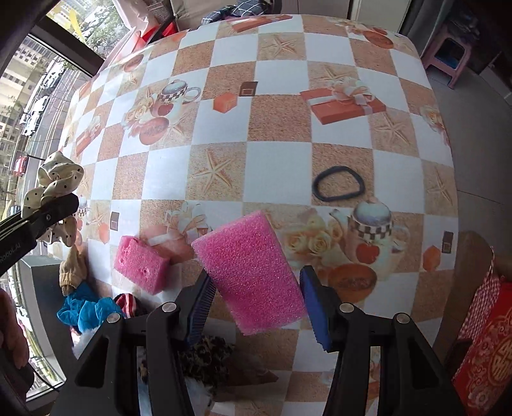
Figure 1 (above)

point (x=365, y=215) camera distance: 17.2 cm
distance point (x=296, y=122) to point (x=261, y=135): 4.0 cm
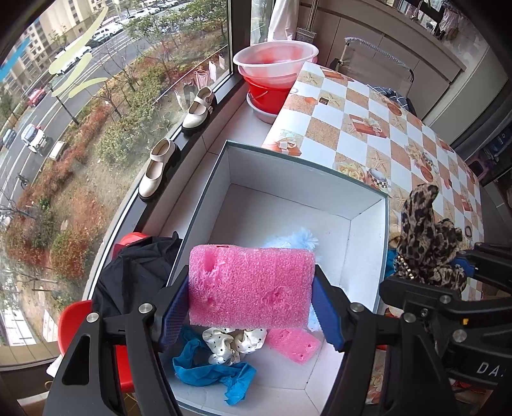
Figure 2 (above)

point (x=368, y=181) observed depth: 31.2 cm
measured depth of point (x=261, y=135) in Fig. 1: 19.2 cm
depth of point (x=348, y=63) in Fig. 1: 17.6 cm
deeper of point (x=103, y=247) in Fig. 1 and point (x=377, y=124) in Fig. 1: point (x=103, y=247) in Fig. 1
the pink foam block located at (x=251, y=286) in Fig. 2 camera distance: 10.0 cm
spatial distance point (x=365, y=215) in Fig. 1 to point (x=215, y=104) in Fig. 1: 20.6 cm
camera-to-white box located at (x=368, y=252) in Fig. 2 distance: 20.8 cm
